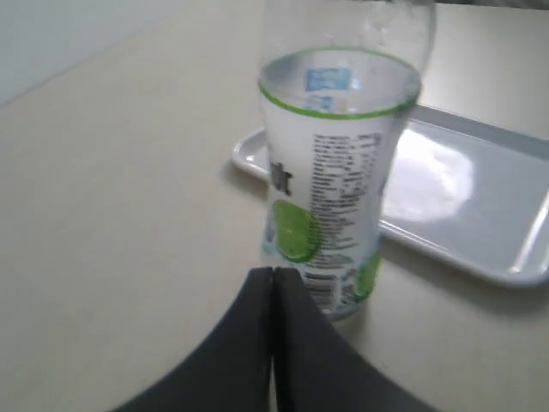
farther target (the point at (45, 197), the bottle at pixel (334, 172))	the point at (45, 197)
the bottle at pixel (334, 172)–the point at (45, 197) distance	271 mm
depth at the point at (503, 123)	417 mm
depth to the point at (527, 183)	341 mm
